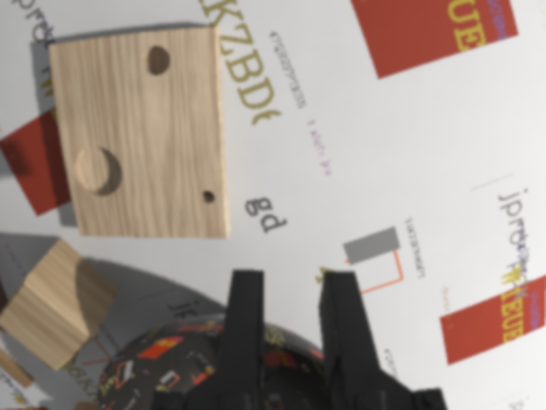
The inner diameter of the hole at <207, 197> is 7mm.
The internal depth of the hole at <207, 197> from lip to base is 9mm.
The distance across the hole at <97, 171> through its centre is 27mm.
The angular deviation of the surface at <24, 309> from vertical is 90 deg.
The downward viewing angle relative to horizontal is 65 deg.
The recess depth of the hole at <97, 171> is 6mm.
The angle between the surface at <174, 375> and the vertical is 49 deg.
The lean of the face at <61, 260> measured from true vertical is 0 deg.
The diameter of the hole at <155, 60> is 14mm.
